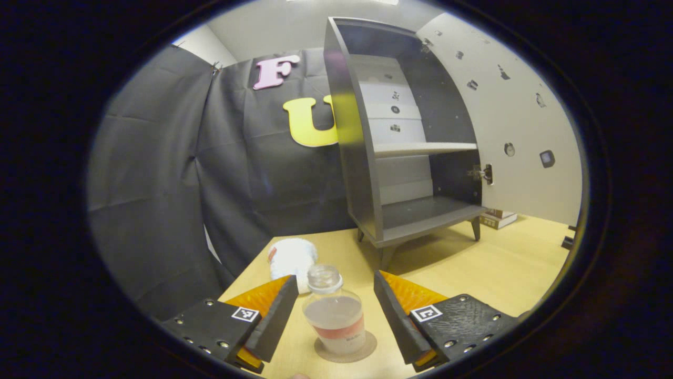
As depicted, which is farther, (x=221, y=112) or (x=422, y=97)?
(x=221, y=112)

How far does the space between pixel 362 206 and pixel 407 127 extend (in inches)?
18.01

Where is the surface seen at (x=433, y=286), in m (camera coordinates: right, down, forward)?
(0.231, 0.253, 0.287)

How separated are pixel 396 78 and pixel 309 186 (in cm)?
73.5

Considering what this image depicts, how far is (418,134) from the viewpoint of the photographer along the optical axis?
614mm

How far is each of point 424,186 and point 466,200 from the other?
203 millimetres

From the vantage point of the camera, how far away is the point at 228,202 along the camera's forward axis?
75.2cm

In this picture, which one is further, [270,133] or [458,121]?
[270,133]

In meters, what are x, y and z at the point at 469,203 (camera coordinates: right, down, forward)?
(0.432, 0.043, 0.418)

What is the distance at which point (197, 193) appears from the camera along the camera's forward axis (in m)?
0.673

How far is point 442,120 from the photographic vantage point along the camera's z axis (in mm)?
480

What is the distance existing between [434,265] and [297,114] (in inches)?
35.13

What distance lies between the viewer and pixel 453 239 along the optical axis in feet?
1.524

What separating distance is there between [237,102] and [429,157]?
1054 millimetres

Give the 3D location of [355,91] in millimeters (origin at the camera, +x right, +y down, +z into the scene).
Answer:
(39, -230, 282)

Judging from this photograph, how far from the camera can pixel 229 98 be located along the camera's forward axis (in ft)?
2.332

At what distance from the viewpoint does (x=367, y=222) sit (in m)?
0.385

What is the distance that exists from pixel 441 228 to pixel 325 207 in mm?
545

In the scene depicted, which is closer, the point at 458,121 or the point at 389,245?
the point at 389,245

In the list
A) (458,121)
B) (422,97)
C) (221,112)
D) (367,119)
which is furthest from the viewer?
(221,112)

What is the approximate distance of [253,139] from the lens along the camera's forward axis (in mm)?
735

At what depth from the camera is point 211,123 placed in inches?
27.72

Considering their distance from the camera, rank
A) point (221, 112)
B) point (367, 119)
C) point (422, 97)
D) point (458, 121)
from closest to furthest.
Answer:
point (367, 119)
point (458, 121)
point (422, 97)
point (221, 112)
